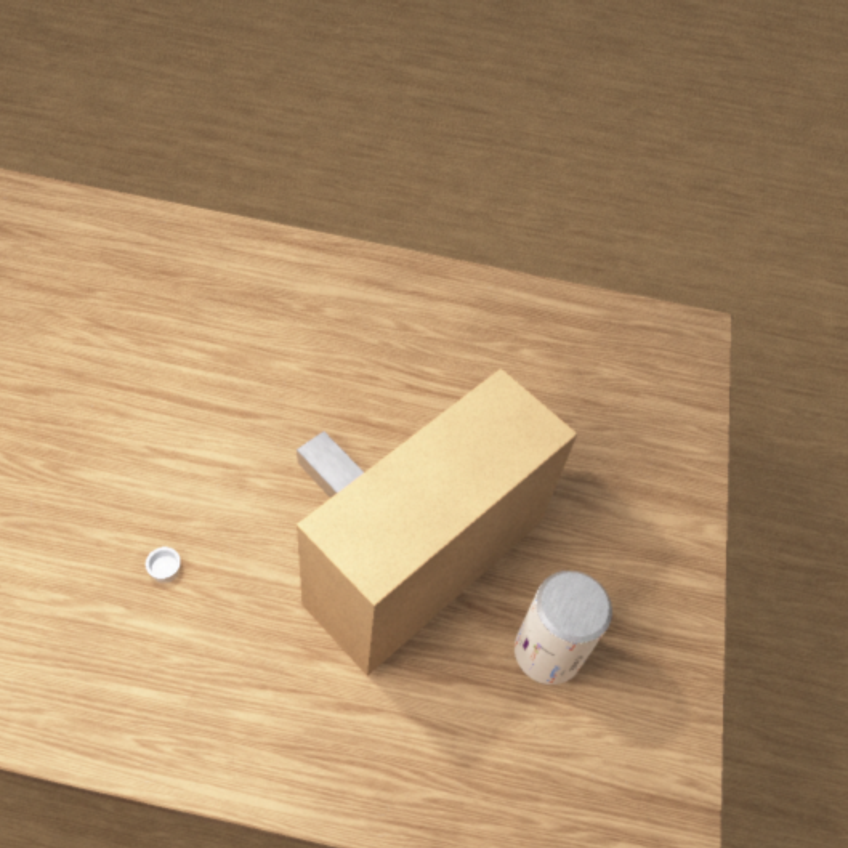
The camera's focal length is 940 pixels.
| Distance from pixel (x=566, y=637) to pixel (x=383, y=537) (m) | 0.18 |
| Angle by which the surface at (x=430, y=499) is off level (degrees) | 0 |
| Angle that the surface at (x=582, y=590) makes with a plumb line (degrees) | 90 |
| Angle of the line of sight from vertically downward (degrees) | 33 |
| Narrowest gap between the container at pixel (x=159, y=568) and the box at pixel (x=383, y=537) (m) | 0.12 |
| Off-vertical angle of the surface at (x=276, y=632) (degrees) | 90 |
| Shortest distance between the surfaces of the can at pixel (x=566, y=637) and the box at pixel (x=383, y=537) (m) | 0.07 |
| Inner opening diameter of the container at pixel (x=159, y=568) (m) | 0.03 |
